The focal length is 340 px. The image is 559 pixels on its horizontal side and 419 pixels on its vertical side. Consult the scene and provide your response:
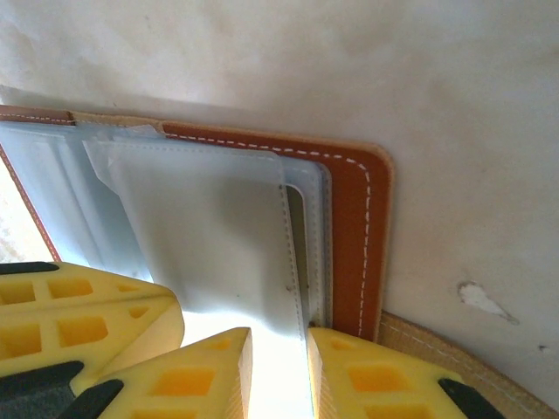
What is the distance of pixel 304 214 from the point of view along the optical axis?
74 mm

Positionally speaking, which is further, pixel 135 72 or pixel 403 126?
pixel 135 72

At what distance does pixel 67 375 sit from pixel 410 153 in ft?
0.257

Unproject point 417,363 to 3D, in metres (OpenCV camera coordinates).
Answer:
(0.028, 0.030, 0.068)

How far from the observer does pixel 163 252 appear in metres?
0.107

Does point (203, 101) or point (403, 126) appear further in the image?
point (203, 101)

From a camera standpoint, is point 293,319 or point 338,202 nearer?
point 338,202

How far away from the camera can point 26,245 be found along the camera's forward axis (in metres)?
0.221

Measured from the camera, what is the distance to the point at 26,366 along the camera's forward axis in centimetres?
6.7

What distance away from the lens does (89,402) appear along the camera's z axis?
0.057m

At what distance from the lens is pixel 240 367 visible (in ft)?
0.241

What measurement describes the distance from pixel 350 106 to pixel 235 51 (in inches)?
1.06

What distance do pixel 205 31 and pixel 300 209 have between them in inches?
1.66

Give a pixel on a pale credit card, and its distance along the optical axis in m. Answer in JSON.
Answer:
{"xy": [210, 227], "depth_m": 0.090}

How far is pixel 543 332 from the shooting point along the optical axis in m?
0.063

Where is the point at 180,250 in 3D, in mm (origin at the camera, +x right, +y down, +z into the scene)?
(-30, 11, 102)

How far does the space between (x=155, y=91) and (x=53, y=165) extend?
5.6 centimetres

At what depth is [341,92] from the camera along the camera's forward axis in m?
0.062
